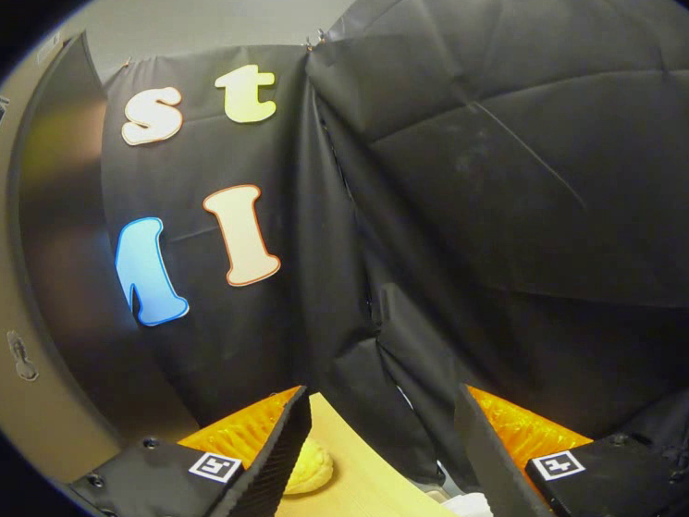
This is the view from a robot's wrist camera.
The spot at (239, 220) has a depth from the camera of 0.816 m.
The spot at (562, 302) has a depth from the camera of 0.374 m.
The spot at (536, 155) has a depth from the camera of 0.335 m.
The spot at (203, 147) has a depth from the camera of 0.749 m.
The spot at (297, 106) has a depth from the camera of 0.907 m.
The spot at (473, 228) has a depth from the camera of 0.499 m.
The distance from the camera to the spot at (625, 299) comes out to 0.271 m.
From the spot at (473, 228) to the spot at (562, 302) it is 0.222 m.
